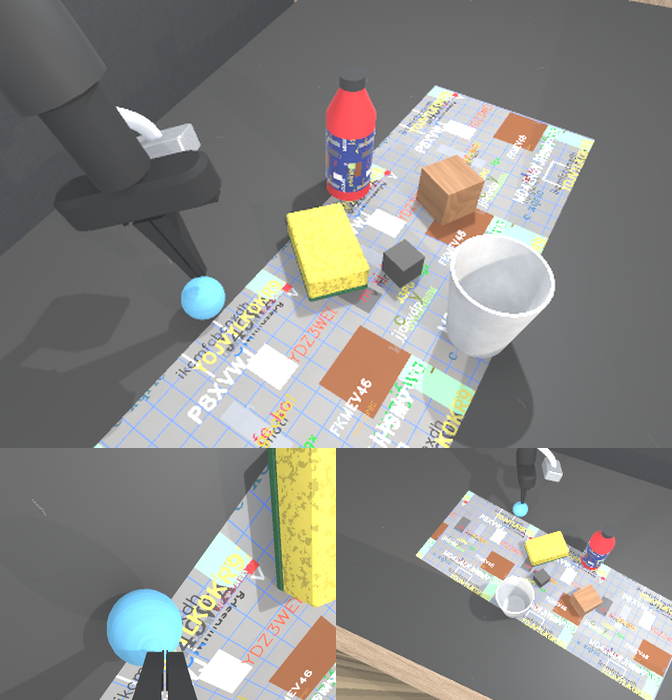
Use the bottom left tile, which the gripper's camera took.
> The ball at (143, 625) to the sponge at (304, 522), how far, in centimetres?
10.7 centimetres
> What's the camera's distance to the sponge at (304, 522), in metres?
0.133 metres
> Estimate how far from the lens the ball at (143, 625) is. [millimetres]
113 millimetres
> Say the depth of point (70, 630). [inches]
5.7 inches
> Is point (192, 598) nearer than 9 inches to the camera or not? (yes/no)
Yes
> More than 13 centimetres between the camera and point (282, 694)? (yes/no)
Yes
